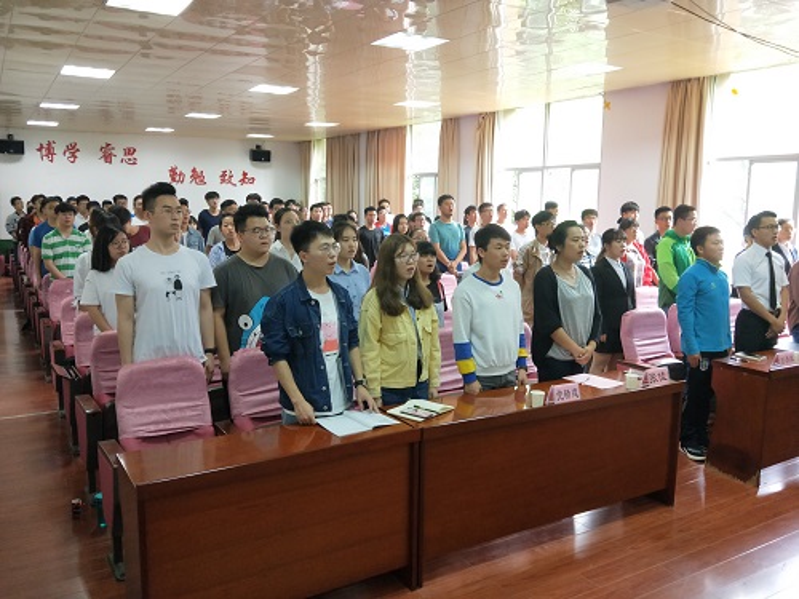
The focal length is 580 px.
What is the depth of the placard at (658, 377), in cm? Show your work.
Endpoints: (642, 379), (669, 374)
True size ≈ 15.4 cm
Apparent size = √((669 - 642)² + (379 - 374)²) = 27 px
Distance = focal length × true size / apparent size = 580 × 15.4 / 27 = 330.8 cm
